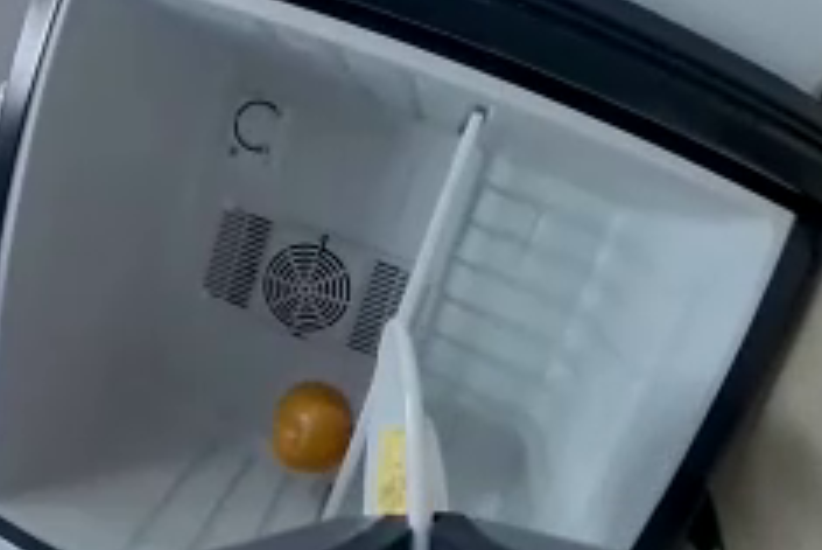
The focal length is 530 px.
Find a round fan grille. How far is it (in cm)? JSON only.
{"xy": [306, 285], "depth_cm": 47.7}
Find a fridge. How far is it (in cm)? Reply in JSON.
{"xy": [459, 47], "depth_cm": 23.5}
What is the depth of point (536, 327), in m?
0.491
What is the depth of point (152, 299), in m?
0.482
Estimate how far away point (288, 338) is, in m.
0.489
